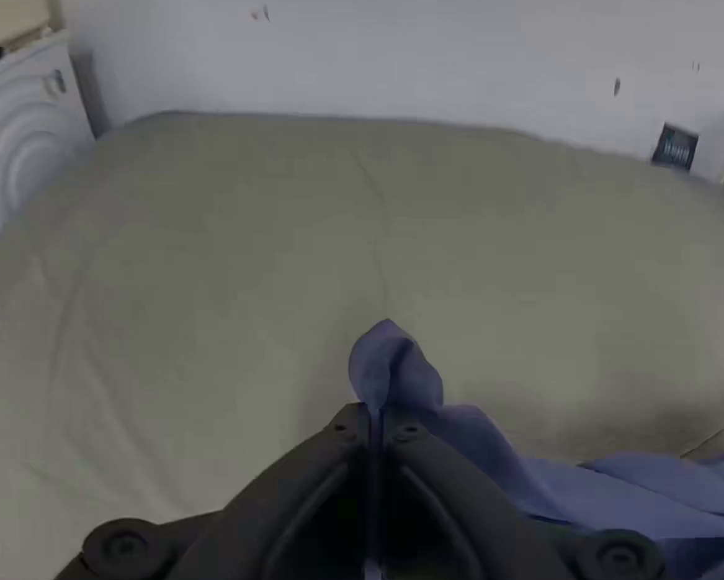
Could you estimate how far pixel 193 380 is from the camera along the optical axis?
0.33 metres

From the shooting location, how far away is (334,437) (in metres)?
0.09

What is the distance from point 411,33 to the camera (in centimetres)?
69.4

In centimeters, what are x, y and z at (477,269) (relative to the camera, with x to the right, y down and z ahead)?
(15.1, -2.5, 44.3)

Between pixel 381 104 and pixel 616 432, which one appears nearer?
pixel 616 432

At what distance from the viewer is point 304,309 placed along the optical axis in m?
0.39

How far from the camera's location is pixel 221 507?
0.831 ft

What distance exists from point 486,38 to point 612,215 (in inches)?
20.58

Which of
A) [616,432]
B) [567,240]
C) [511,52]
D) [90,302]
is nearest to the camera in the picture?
[616,432]

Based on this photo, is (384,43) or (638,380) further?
(384,43)

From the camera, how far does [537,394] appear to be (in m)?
0.32

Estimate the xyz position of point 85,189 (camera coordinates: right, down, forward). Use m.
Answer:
(-0.582, -0.196, 0.570)

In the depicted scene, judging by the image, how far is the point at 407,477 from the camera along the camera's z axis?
0.08 metres

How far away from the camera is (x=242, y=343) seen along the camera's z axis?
0.36 meters

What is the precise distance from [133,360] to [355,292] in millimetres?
270

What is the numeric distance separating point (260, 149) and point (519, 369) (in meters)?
0.62

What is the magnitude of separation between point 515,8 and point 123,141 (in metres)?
1.03

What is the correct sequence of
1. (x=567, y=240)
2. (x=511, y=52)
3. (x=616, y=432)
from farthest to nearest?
(x=511, y=52) > (x=567, y=240) > (x=616, y=432)

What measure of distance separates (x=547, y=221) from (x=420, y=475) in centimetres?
56.0

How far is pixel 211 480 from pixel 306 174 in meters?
0.50

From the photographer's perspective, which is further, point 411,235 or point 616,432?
point 411,235

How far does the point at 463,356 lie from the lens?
357 mm

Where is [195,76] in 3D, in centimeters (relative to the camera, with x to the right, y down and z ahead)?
(-48.5, -59.8, 81.0)
